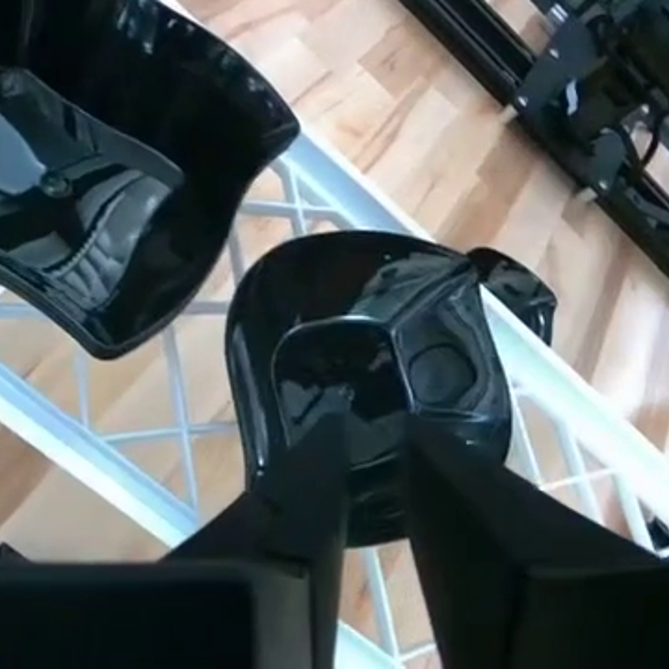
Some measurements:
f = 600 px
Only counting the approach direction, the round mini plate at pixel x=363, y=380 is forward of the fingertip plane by 4.9 cm.
